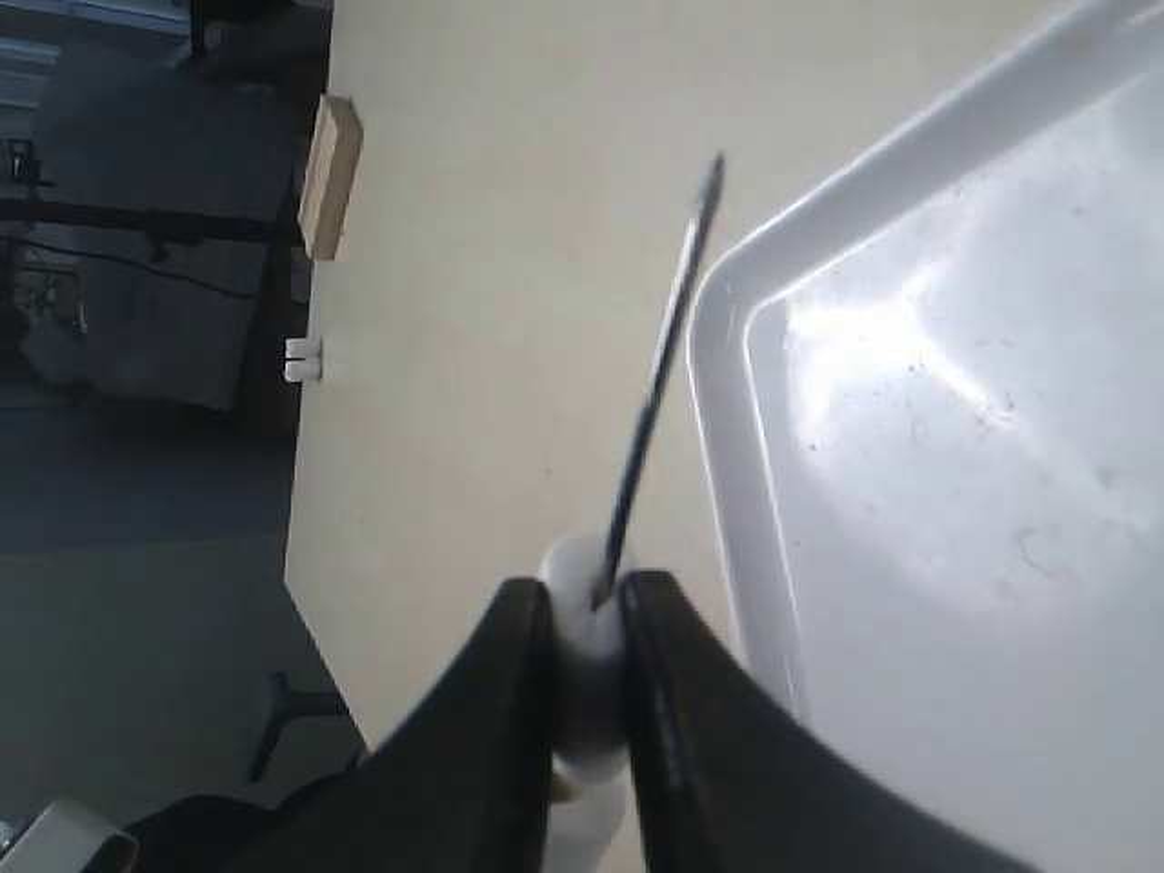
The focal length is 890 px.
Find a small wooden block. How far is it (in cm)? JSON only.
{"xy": [337, 140], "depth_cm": 65.6}
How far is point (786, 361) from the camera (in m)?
0.258
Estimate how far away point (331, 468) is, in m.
0.714
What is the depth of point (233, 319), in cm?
174.3
